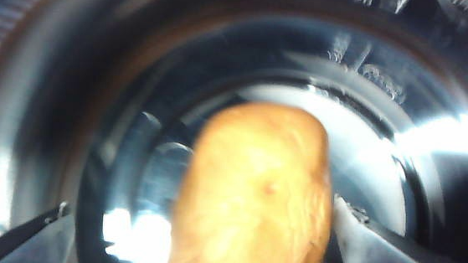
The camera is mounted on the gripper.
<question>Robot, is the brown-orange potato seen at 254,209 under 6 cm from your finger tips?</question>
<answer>Yes</answer>
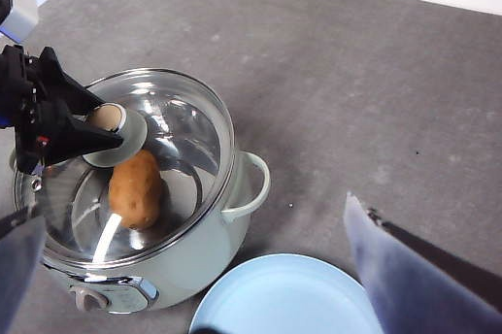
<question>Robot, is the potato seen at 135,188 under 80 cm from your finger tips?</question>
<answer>Yes</answer>
